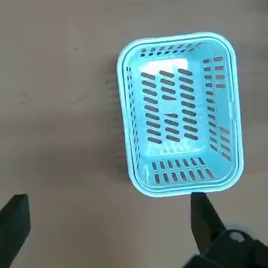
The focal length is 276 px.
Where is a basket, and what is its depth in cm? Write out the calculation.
Position in the image: (180, 40)
Edge pixels: (123, 121), (239, 108)
Apparent span = sqrt((239 - 123)**2 + (121 - 108)**2) = 117 px
Real span ~ 19.8 cm
Depth = focal length * real span / apparent span = 276 * 19.8 / 117 = 46.7 cm
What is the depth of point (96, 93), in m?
0.621
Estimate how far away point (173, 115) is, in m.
0.616
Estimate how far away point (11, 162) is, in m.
0.636
